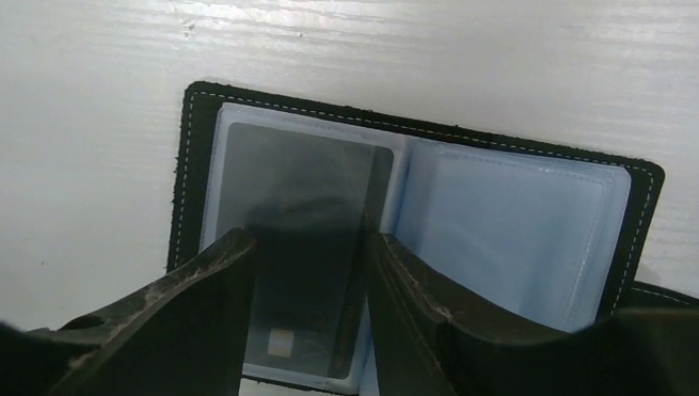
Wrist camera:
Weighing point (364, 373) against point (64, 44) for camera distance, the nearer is point (64, 44).
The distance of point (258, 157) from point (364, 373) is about 9 centimeters.
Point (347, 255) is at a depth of 16 centimeters.
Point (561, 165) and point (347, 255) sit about 8 centimeters from each other.
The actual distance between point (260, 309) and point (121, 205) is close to 6 centimeters.
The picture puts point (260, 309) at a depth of 16 centimeters.
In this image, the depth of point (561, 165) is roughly 15 centimeters.
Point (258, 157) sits 15 centimeters from the camera.
